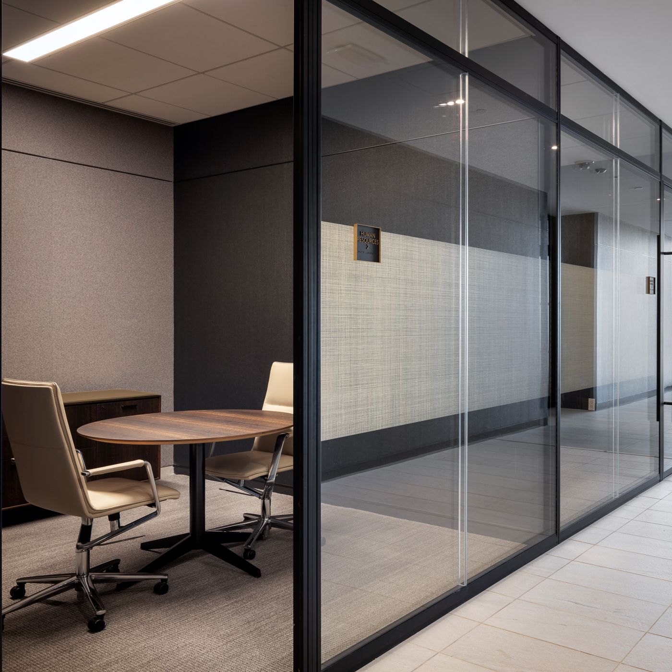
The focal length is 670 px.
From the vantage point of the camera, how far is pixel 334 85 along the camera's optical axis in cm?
245

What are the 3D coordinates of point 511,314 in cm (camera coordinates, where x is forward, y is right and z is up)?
(354, 92, 11)

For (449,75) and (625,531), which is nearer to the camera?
(449,75)

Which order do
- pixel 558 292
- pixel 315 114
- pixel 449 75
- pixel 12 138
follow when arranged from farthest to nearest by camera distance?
pixel 12 138 > pixel 558 292 > pixel 449 75 > pixel 315 114

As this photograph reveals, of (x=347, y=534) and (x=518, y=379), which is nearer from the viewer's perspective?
(x=347, y=534)

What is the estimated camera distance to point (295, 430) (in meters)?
2.36

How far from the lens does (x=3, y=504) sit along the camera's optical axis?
4422mm

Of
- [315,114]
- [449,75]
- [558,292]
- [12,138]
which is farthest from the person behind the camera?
[12,138]

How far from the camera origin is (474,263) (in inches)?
128

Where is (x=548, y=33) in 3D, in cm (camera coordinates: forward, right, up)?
(389, 122, 174)

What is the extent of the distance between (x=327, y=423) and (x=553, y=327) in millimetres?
2057

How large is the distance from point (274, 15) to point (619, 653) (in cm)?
358

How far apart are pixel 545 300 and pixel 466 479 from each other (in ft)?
4.25

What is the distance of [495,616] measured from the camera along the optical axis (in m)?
3.00

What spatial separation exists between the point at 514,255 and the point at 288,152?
7.76 ft

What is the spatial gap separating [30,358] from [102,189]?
1.52 metres

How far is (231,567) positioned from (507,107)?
9.43 feet

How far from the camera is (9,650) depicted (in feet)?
8.95

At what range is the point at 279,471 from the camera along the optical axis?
3.95 m

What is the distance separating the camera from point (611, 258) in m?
4.86

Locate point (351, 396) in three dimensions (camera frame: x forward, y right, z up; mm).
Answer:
(2533, 57, -228)

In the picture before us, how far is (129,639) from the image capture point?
2.81 meters

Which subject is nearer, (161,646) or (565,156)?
(161,646)
